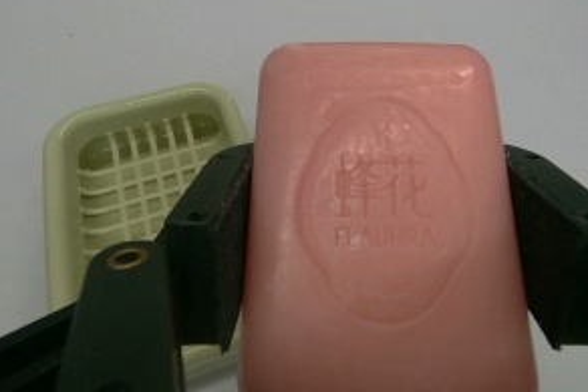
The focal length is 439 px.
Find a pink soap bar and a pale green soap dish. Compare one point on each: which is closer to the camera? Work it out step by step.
Pink soap bar: at (383, 212), depth ≈ 7.9 cm
Pale green soap dish: at (141, 171), depth ≈ 20.2 cm
Compare the depths: 7.9 < 20.2
Closer to the camera: pink soap bar
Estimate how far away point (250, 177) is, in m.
0.087
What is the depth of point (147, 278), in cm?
6.2
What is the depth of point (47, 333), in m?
0.063
